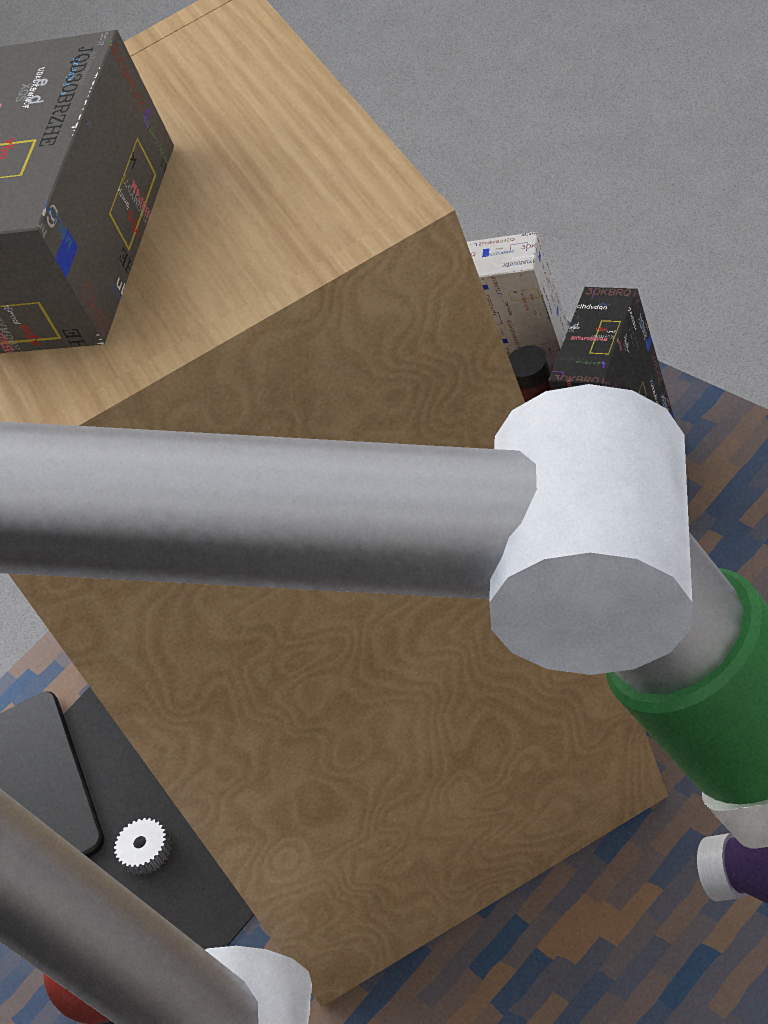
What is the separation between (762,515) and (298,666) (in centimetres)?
48.3

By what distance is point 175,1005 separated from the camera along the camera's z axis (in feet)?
3.302

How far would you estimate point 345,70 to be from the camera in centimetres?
305.6

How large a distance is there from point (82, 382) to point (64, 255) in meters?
0.060

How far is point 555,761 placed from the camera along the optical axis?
3.963 ft

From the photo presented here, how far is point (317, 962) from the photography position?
4.040 feet

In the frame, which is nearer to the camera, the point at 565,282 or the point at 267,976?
the point at 267,976

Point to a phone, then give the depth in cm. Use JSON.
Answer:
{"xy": [47, 771], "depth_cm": 144.4}

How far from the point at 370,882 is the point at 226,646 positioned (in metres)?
0.252

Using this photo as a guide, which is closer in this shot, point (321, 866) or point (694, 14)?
point (321, 866)

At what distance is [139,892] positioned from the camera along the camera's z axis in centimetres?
136.2

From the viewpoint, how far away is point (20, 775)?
144.9 centimetres

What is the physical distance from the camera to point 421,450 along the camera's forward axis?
735mm

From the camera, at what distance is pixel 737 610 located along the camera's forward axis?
2.529ft

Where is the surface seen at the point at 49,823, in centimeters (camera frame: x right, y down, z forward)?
(-23.9, 22.3, 141.3)

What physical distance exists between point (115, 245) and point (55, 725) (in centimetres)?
61.8

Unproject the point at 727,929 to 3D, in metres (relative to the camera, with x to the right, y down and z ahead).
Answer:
(0.212, 0.257, 1.216)

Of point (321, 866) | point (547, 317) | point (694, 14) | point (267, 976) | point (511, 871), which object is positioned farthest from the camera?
point (694, 14)
